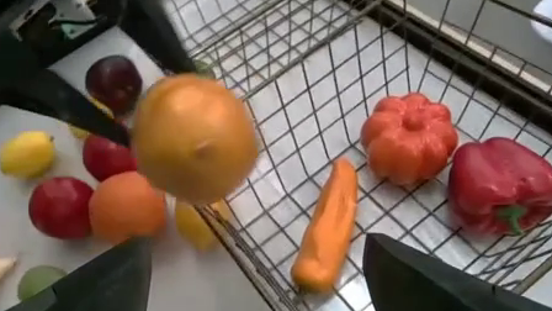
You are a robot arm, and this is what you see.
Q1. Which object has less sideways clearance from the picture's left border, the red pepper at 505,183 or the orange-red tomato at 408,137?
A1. the orange-red tomato

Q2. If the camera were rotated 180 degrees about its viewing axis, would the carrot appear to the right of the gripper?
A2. no

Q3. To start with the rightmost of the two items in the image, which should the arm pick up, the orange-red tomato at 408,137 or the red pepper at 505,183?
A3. the red pepper

